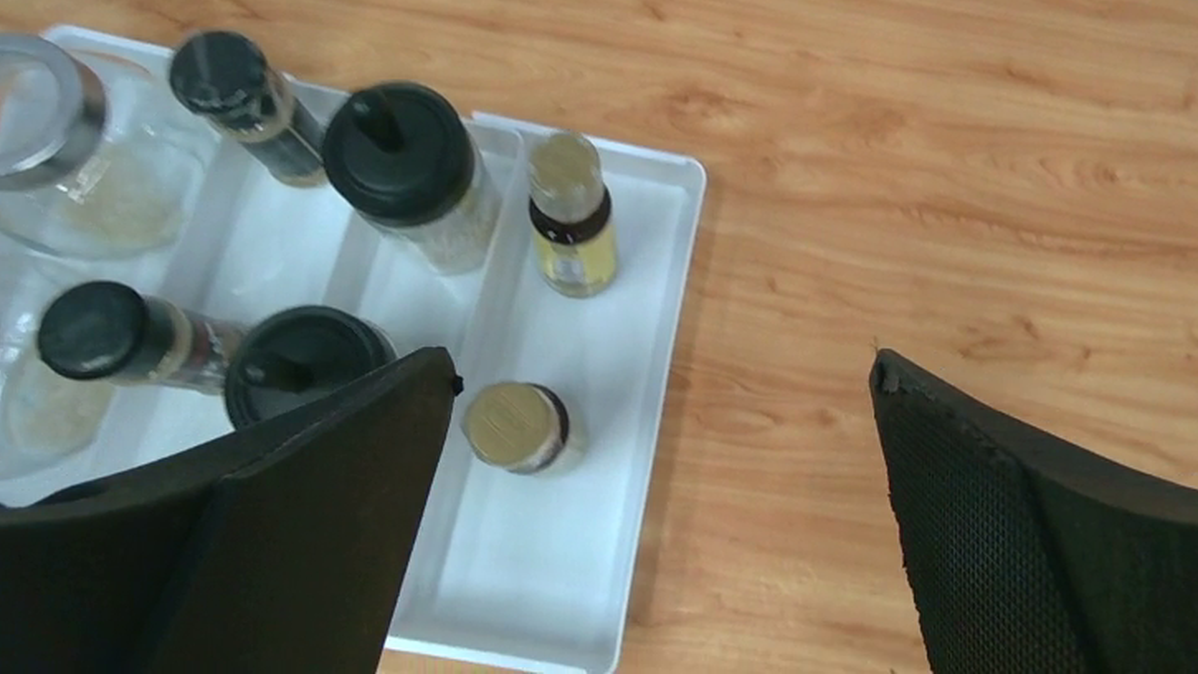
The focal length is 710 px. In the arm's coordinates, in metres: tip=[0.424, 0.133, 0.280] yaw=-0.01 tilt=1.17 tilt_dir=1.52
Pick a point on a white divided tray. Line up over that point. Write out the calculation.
White divided tray: at (516, 590)
Where the gripper would land: (630, 445)
Offset right in the image ~ -0.058 m
Offset up in the image ~ -0.074 m
Image right, in the arm's axes = (cos(yaw), sin(yaw)) = (cos(-0.01), sin(-0.01)) = (1.000, -0.010)
Image up, in the arm's axes = (-sin(yaw), cos(yaw)) = (0.010, 1.000)
Move = offset right * image right + offset up * image up = -0.058 * (1.000, -0.010) + (-0.074) * (0.010, 1.000) = (-0.059, -0.073) m
Target = tip + move = (0.424, 0.133) + (-0.059, -0.073) = (0.365, 0.060) m
Length of the move = sqrt((-0.059)**2 + (-0.073)**2) = 0.094 m
Lined up already (within 0.02 m)? 0.094 >= 0.02, so no
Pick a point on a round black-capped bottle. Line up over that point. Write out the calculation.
Round black-capped bottle: at (228, 86)
Where the gripper would land: (630, 445)
Offset right in the image ~ -0.183 m
Offset up in the image ~ 0.146 m
Image right, in the arm's axes = (cos(yaw), sin(yaw)) = (cos(-0.01), sin(-0.01)) = (1.000, -0.010)
Image up, in the arm's axes = (-sin(yaw), cos(yaw)) = (0.010, 1.000)
Move = offset right * image right + offset up * image up = -0.183 * (1.000, -0.010) + 0.146 * (0.010, 1.000) = (-0.182, 0.148) m
Target = tip + move = (0.424, 0.133) + (-0.182, 0.148) = (0.242, 0.281) m
Length of the move = sqrt((-0.182)**2 + 0.148**2) = 0.235 m
Lined up already (within 0.02 m)? 0.235 >= 0.02, so no
